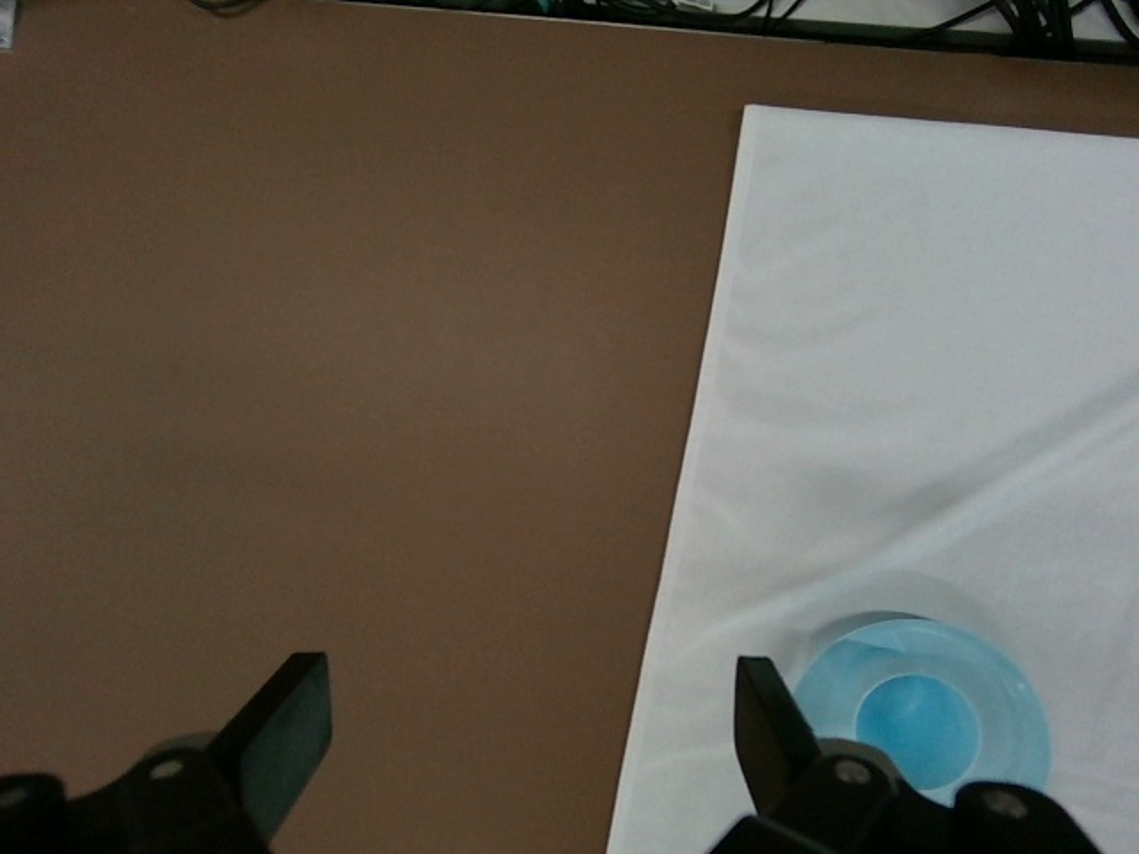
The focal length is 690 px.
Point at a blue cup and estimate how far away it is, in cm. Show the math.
Pixel: (915, 689)
Opposite edges: (827, 648), (1047, 769)
Apparent size = √((1047 − 827)² + (769 − 648)²) = 251 px
Real size ≈ 17.4 cm
Distance from the camera = focal length × real size / apparent size = 690 × 17.4 / 251 = 47.8 cm
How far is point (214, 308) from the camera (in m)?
0.59
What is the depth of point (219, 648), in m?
0.60
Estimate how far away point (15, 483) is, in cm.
63.2
